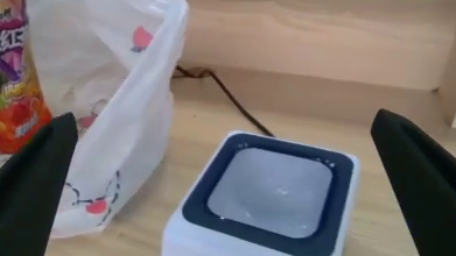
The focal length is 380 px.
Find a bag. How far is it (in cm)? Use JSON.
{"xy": [105, 1], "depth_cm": 38.7}
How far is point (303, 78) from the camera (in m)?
0.57
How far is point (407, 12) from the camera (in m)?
0.49
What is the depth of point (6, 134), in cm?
39.4
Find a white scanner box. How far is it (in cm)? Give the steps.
Position in the image: (253, 237)
Endpoints: (172, 215), (342, 251)
Size in the image = √((342 − 172)² + (251 − 215)²) = 174 px
Physical size ≈ 9.8 cm
Depth = focal length × physical size / size in the image = 380 × 9.8 / 174 = 21.4 cm
